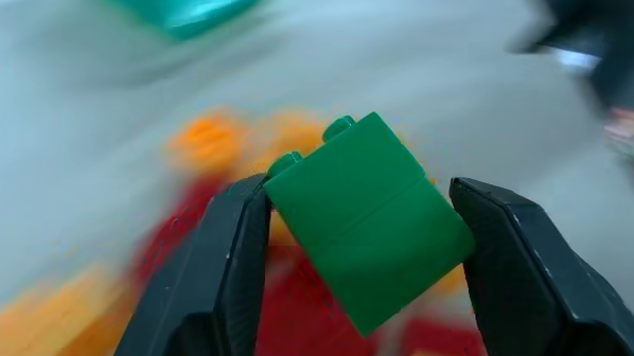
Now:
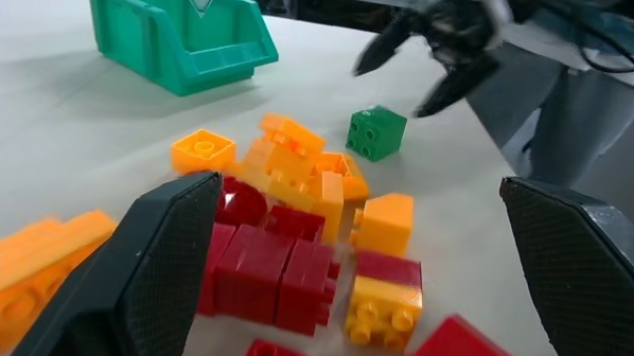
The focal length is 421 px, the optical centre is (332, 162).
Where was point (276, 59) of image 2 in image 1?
out of view
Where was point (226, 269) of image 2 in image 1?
hidden
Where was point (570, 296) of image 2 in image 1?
on the gripper
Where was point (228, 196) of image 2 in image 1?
hidden
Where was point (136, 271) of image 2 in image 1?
on the gripper
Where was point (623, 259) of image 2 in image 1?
on the gripper
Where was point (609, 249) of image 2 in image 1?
on the gripper
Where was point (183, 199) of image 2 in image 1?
on the gripper
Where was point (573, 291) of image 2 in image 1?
on the gripper
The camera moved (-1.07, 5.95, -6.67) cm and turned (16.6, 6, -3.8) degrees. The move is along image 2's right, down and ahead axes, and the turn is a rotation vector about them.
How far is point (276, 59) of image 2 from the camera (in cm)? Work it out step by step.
In image 1: out of view, so can't triangulate
Depth by eye ≈ 48.5 cm
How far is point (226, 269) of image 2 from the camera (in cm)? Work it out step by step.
In image 1: hidden, so can't triangulate
Depth by eye ≈ 18.0 cm
